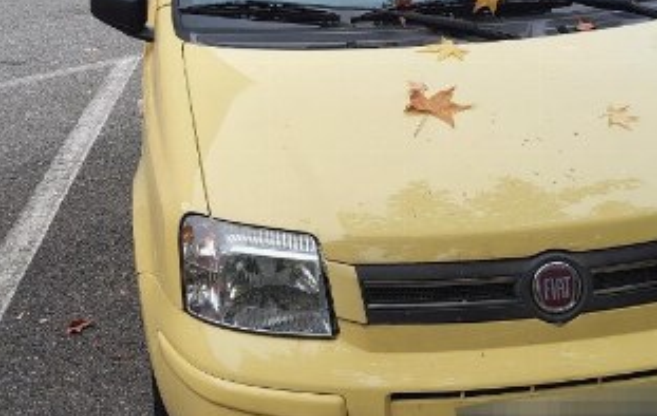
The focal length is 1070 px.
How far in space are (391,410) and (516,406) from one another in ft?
0.87

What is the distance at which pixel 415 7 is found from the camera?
10.4 ft

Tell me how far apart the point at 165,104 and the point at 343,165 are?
66cm

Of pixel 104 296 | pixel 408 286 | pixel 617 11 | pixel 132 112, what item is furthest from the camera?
pixel 132 112

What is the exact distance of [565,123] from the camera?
8.53ft

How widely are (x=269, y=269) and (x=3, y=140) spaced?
164 inches

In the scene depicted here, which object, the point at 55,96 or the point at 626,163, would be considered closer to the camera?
the point at 626,163

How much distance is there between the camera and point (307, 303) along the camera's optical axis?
236cm

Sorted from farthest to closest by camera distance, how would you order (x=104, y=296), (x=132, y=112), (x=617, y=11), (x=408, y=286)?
(x=132, y=112), (x=104, y=296), (x=617, y=11), (x=408, y=286)

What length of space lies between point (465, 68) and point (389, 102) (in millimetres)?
280

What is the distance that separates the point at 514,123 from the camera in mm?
2601

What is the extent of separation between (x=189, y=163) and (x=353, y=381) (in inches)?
27.0

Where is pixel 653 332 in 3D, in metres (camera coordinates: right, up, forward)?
(0.72, -0.27, 2.35)

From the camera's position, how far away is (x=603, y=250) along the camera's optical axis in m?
2.32

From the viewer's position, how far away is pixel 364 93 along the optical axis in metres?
2.73

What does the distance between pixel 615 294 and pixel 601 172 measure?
0.95ft

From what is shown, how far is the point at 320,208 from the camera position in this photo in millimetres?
2373

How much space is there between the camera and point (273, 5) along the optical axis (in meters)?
3.17

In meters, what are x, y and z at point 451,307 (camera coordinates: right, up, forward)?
(0.26, -0.21, 2.31)

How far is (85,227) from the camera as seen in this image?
485cm

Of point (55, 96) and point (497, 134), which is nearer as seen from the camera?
point (497, 134)

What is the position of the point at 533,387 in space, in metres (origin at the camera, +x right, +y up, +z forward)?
(0.44, -0.38, 2.29)
